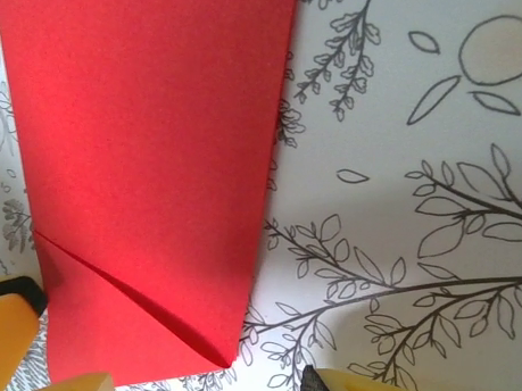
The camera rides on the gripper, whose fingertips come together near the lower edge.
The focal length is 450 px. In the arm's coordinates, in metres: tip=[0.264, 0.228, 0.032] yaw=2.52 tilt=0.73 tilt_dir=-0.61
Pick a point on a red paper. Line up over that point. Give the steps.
Red paper: pixel (146, 55)
Going straight down, the gripper lands at: (267, 339)
Error right in the picture: about -0.033 m
Error up in the picture: about 0.064 m
Picture right, in the arm's axes = (cos(yaw), sin(yaw)) = (cos(2.52), sin(2.52)) = (-0.813, 0.582)
Picture up, in the arm's axes = (-sin(yaw), cos(yaw)) = (-0.582, -0.813)
Move = error right * picture right + error up * picture up = -0.033 * (-0.813, 0.582) + 0.064 * (-0.582, -0.813) = (-0.010, -0.071) m
New position = tip + move = (0.264, 0.228) + (-0.010, -0.071) = (0.254, 0.157) m
Distance to move = sqrt((-0.010)^2 + (-0.071)^2) = 0.072 m
Already lined up (within 0.02 m)? 0.072 >= 0.02, so no
